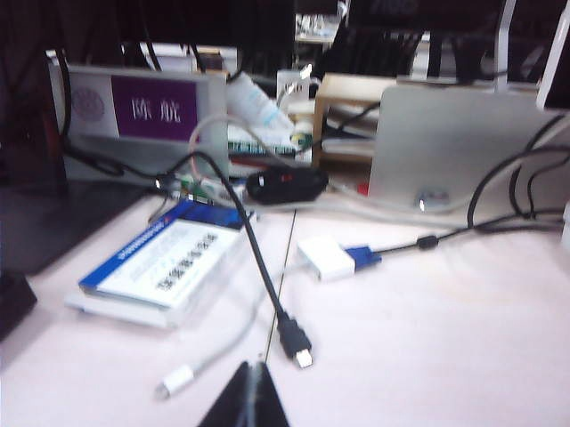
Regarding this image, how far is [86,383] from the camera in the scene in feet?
0.946

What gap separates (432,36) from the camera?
2.012 feet

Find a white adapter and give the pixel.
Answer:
(327, 256)

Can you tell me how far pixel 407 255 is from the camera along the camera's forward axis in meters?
0.456

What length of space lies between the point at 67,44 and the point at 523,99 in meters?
0.576

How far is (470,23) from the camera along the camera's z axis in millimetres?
592

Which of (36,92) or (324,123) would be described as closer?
(36,92)

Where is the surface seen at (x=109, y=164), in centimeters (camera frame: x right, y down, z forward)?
(-26.0, -7.2, 57.5)

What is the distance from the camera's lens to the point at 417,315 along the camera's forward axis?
1.202 feet

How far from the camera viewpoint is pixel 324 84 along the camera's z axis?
0.655 metres

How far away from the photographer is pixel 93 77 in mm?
524

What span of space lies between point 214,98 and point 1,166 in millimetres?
297

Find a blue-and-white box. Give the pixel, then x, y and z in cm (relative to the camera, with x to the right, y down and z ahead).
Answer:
(165, 261), at (-12.2, 4.6, 38.9)

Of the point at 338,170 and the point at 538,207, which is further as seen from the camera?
the point at 338,170

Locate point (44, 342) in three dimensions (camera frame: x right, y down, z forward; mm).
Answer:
(-197, 102, 321)

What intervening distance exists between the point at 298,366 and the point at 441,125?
0.360 metres

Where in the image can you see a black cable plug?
(294, 340)

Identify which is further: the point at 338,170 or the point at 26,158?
the point at 338,170

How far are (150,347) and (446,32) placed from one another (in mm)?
580

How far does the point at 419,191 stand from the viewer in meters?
0.560
